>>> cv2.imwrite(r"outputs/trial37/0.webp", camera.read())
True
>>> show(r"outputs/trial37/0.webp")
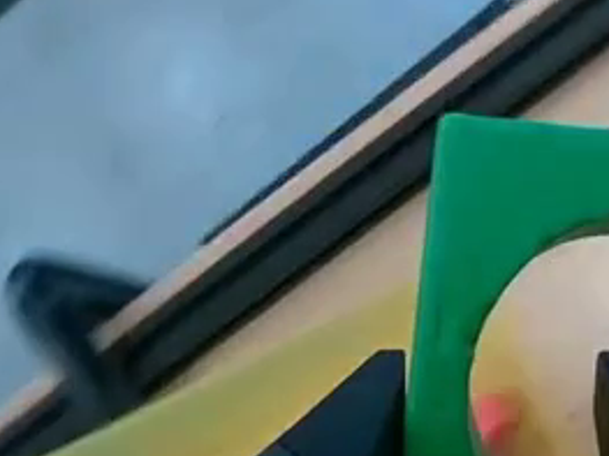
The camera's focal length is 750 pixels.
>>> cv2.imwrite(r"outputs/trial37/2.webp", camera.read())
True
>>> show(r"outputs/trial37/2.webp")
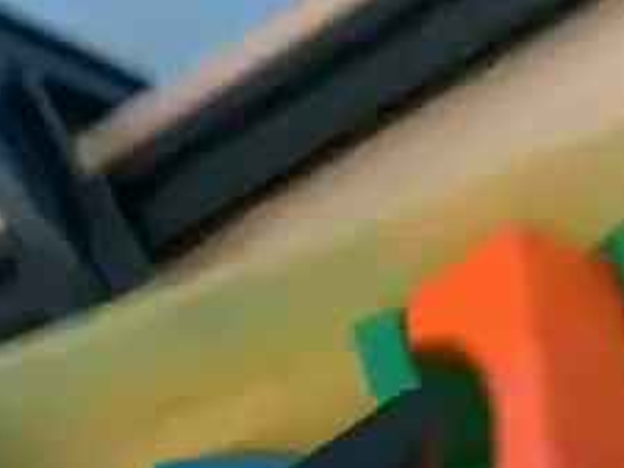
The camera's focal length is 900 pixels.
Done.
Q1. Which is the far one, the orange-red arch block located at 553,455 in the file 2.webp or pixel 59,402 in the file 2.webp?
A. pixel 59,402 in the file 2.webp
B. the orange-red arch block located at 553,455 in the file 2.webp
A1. A. pixel 59,402 in the file 2.webp

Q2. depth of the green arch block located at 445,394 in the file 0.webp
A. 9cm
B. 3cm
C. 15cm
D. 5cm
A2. A. 9cm

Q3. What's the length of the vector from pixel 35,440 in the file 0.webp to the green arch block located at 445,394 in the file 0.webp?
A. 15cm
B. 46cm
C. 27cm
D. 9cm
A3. C. 27cm

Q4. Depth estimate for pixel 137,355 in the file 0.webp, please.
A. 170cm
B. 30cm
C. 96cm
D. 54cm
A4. B. 30cm

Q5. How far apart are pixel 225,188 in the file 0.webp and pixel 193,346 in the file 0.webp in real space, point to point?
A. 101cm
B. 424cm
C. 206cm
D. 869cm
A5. A. 101cm

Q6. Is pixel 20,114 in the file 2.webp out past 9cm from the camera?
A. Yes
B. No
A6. A. Yes

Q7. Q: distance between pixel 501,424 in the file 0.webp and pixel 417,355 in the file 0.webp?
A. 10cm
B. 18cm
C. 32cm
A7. B. 18cm

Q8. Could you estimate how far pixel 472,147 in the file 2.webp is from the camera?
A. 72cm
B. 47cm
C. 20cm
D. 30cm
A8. C. 20cm

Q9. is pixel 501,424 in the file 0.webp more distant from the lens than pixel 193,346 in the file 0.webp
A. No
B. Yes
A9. A. No

